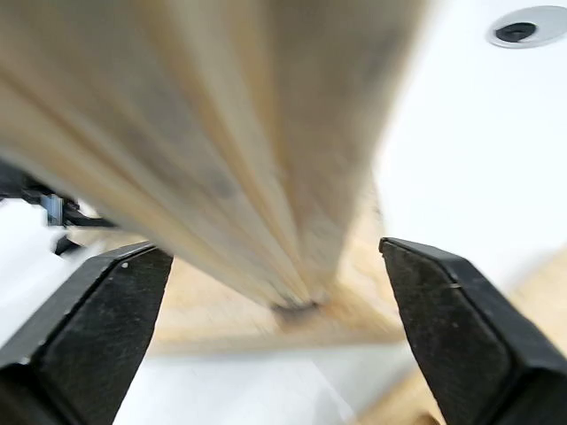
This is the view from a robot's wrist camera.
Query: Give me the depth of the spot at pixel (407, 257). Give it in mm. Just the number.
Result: 82
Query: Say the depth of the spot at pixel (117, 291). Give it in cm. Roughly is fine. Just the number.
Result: 7
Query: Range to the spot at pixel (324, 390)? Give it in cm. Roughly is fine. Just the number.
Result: 13
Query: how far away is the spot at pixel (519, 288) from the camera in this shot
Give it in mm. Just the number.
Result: 124
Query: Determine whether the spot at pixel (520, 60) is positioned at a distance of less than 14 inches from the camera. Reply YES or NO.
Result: YES
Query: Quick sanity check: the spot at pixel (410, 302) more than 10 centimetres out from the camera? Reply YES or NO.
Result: NO
